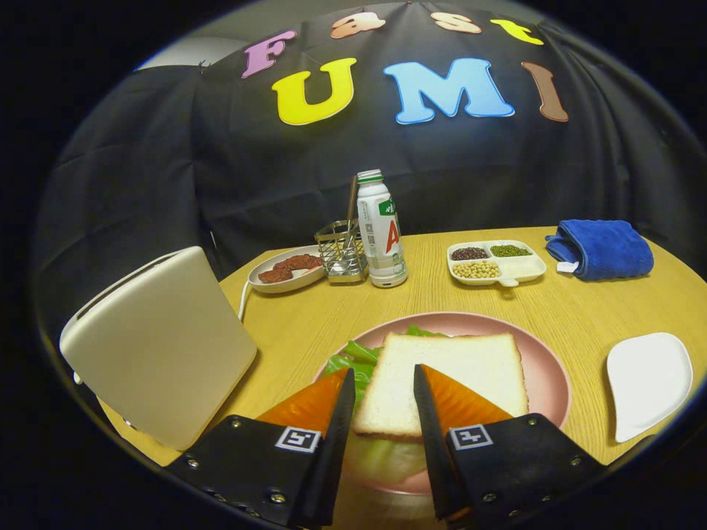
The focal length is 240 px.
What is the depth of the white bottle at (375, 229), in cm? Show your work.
Physical size ≈ 6.0 cm
Opposite edges: (360, 232), (398, 225)
Size in pixels = sqrt((398 - 360)^2 + (232 - 225)^2) = 39 px
Depth = focal length * physical size / size in pixels = 240 * 6.0 / 39 = 36.9 cm
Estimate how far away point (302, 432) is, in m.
0.065
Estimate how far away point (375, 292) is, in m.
0.388
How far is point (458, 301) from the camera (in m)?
0.323
